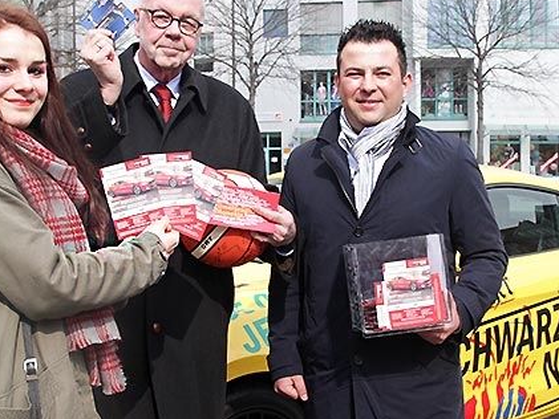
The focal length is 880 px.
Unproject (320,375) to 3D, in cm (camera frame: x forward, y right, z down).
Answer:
(278, 13, 53)

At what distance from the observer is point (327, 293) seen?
2766 mm

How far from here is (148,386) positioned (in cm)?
284

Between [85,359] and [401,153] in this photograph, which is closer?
[85,359]

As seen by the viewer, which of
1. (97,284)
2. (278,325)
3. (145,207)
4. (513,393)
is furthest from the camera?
(513,393)

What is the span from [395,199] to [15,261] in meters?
1.20

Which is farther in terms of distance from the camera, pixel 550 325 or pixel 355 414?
pixel 550 325

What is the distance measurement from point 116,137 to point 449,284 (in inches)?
44.6

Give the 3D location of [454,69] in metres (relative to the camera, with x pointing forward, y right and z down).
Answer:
(43.76, 8.72, -6.96)

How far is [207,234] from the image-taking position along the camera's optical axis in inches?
100

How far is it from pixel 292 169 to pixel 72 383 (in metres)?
1.12

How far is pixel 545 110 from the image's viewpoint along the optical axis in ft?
145

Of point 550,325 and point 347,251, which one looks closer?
point 347,251

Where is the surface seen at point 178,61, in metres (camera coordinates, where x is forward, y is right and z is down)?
(2.87, -0.33, -0.48)

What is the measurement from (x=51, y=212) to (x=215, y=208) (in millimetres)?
524

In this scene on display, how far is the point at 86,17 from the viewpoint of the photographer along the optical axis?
2724 millimetres

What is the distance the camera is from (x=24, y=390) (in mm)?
1953

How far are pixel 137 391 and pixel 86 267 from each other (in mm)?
899

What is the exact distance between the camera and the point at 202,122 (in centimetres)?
294

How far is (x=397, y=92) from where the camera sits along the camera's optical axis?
9.00 feet

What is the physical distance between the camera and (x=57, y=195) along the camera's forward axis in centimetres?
216

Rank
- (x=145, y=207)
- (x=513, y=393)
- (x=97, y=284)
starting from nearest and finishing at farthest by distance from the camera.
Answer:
(x=97, y=284) → (x=145, y=207) → (x=513, y=393)

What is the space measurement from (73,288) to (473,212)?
131 centimetres
